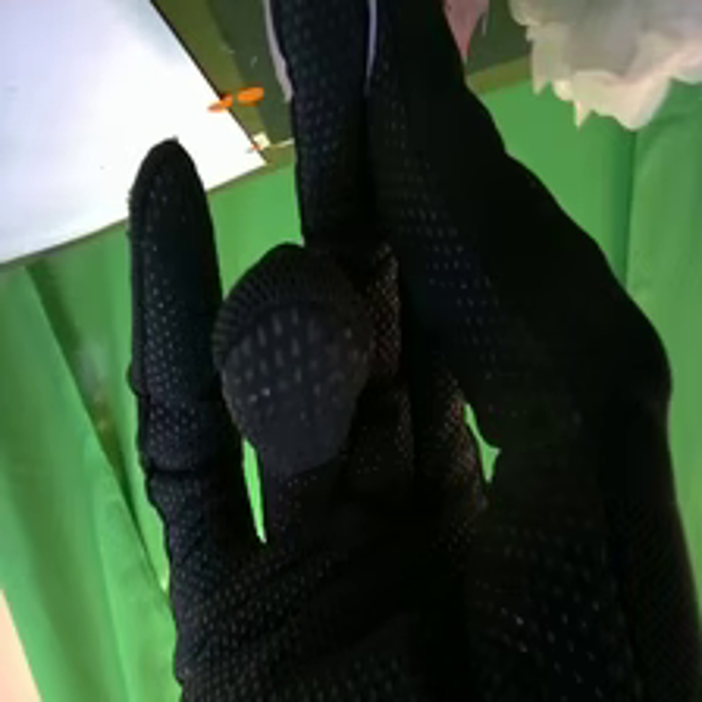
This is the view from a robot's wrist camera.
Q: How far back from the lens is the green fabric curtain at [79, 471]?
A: Maybe 721 mm.
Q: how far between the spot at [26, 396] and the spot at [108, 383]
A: approx 145 mm
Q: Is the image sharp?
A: No, it's somewhat blurry.
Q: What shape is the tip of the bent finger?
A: The tip of the bent finger is rounded.
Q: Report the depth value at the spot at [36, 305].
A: About 681 mm.
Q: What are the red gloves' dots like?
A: The glove material in view is black, not red, and it has small pale dots.
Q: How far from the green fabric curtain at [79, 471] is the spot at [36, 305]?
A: Looks like 201 mm.
